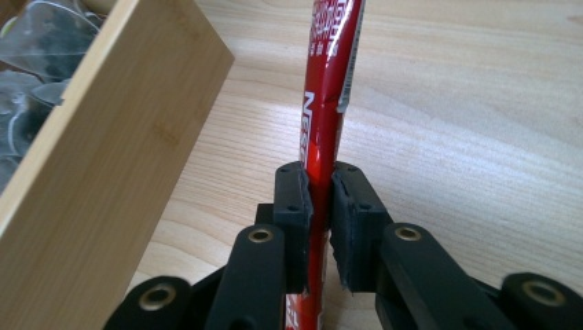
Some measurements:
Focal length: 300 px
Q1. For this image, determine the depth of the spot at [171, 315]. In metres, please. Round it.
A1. Roughly 0.05 meters.

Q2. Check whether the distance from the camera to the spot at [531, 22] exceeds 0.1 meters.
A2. Yes.

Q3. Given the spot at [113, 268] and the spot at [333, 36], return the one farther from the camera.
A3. The spot at [113, 268].

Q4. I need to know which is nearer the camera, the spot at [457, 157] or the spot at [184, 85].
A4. The spot at [457, 157].

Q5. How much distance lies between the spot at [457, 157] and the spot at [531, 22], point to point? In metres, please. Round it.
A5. Roughly 0.08 meters.

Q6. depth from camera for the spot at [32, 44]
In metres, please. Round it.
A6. Roughly 0.15 meters.

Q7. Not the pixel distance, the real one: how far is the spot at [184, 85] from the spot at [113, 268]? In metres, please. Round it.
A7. Roughly 0.11 meters.

